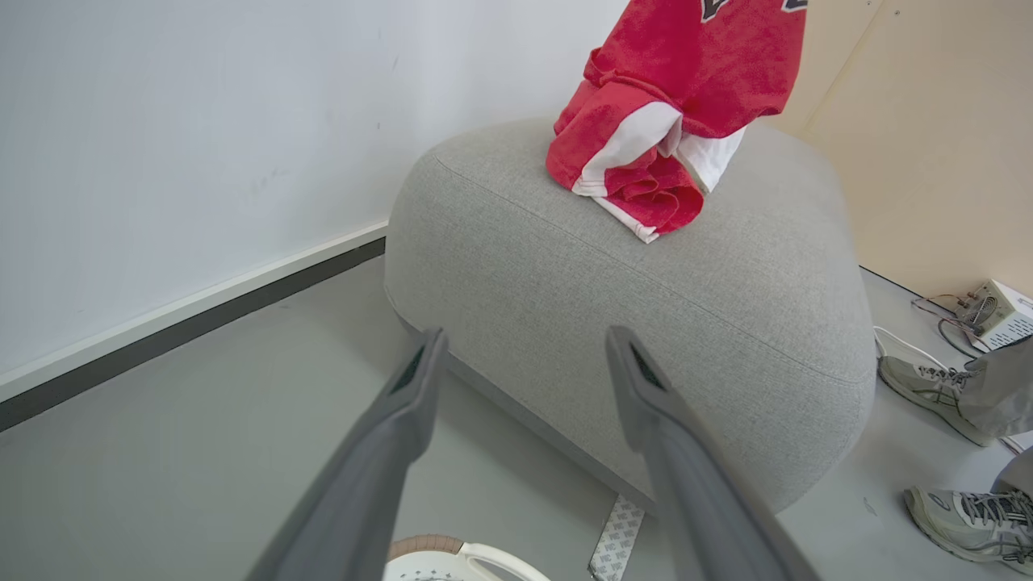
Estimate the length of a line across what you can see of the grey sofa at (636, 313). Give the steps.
Real size ~ 55.7 cm
Endpoints: (392, 305), (872, 322)
Apparent size = sqrt((872 - 392)**2 + (322 - 305)**2) = 480 px
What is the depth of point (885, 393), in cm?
88.8
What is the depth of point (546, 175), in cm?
42.9
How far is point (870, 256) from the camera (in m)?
1.429
